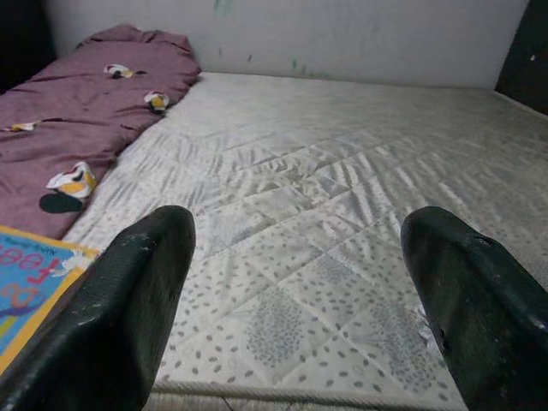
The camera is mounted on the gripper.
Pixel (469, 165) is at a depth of 79.2 centimeters.
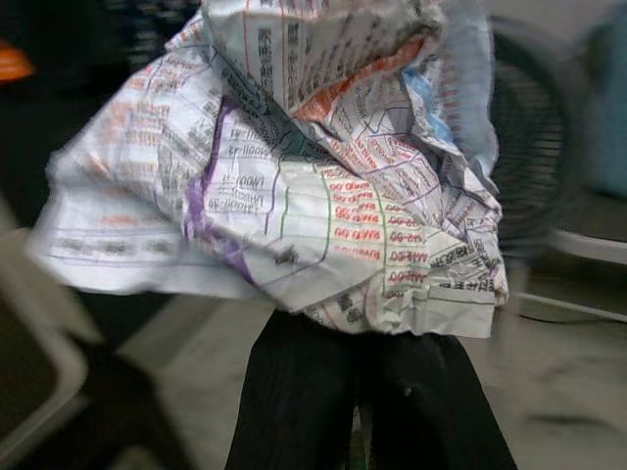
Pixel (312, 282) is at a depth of 6.4 centimeters.
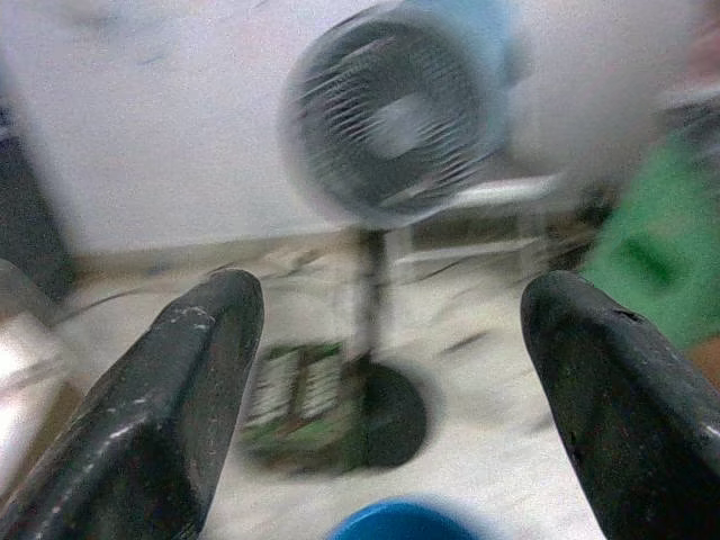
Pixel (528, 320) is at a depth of 10.0 centimeters.
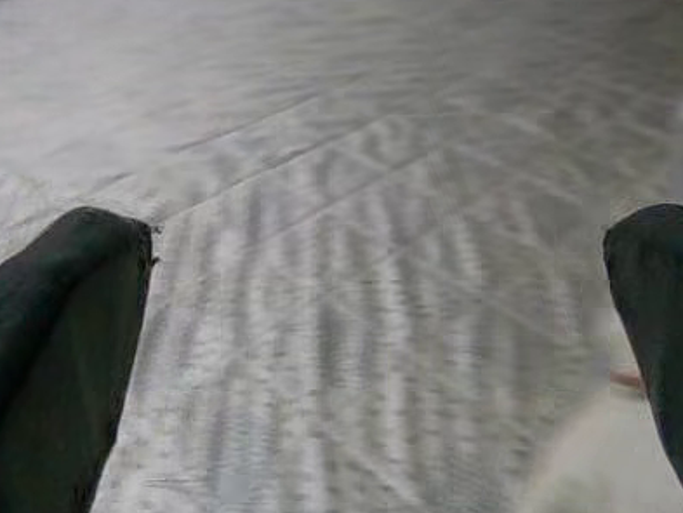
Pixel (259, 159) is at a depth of 77.6 centimeters.
